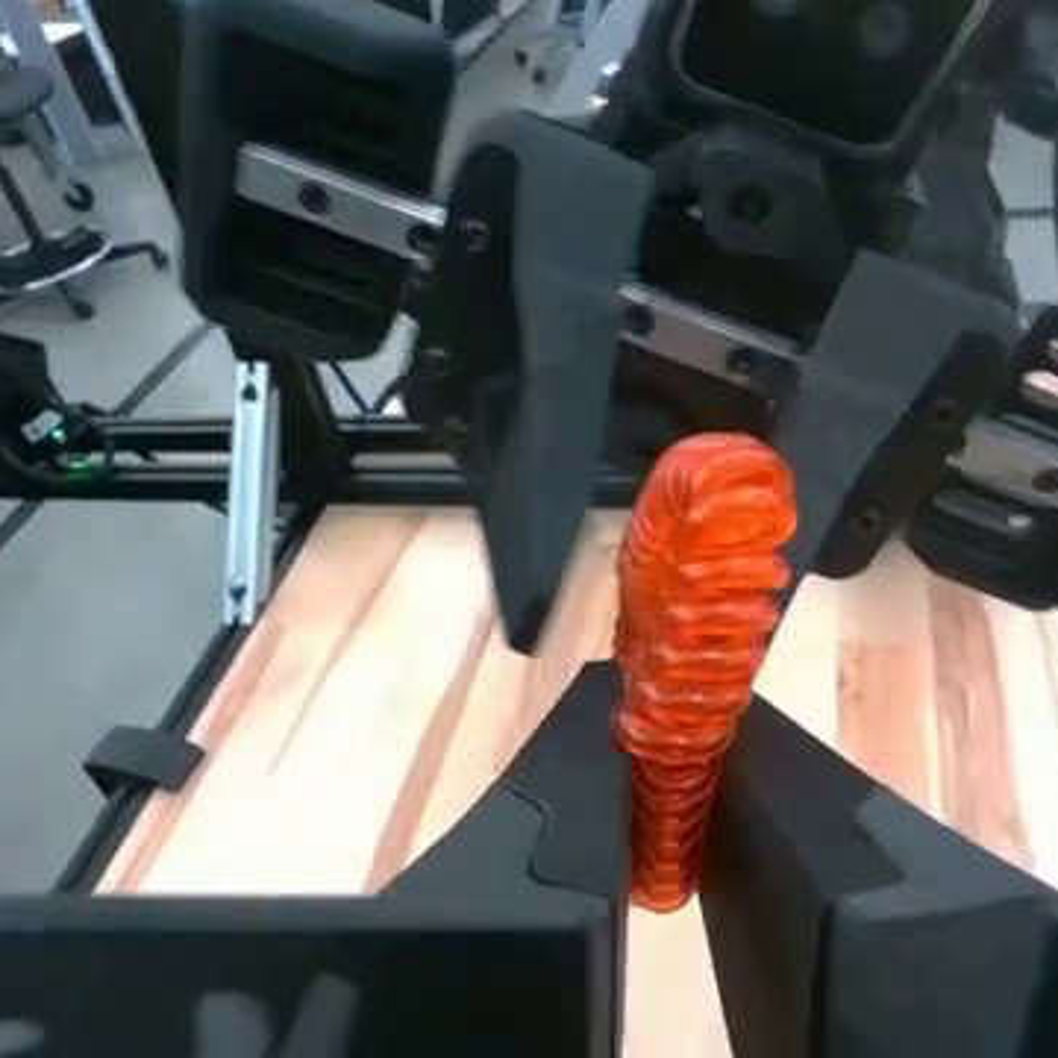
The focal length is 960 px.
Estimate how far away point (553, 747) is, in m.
0.083
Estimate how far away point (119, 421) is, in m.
0.706
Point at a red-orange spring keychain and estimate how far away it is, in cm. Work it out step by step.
Position in the image: (715, 512)
Edge pixels: (618, 660), (752, 681)
Size in the image = sqrt((752 - 618)^2 + (681 - 660)^2) = 136 px
Actual size ≈ 1.2 cm
Depth = focal length * actual size / size in the image = 960 * 1.2 / 136 = 8.5 cm
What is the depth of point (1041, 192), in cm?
285.1
